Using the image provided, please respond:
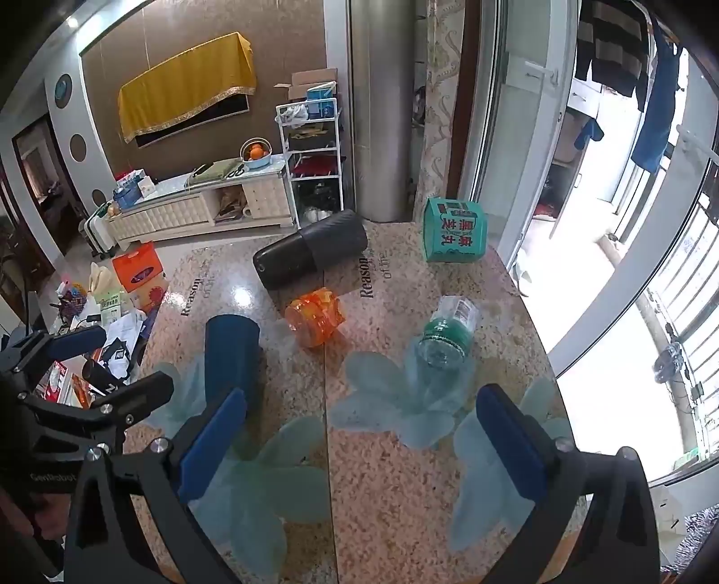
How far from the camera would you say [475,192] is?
1424 millimetres

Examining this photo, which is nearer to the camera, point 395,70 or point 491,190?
point 395,70

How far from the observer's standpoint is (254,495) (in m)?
0.249

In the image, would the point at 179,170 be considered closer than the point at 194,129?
No

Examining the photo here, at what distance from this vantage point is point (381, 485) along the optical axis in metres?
0.260

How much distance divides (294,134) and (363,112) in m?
0.410

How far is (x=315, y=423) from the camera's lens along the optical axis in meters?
0.308

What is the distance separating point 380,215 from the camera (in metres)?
1.720

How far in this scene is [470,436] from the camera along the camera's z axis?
0.289 m

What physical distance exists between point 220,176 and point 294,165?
485 millimetres

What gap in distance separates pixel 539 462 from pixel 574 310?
5.972ft

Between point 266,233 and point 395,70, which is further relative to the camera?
point 266,233

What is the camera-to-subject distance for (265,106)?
1.394 meters

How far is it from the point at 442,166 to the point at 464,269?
115.8 cm

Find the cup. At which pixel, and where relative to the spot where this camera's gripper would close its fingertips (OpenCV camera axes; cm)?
(232, 355), offset (-15.5, 2.2, 16.8)

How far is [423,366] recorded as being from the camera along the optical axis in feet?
1.154

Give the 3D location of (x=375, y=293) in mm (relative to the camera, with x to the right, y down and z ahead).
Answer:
(19, -20, 428)

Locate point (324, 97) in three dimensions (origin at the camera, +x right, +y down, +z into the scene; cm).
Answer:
(-20.3, -110.6, 114.3)
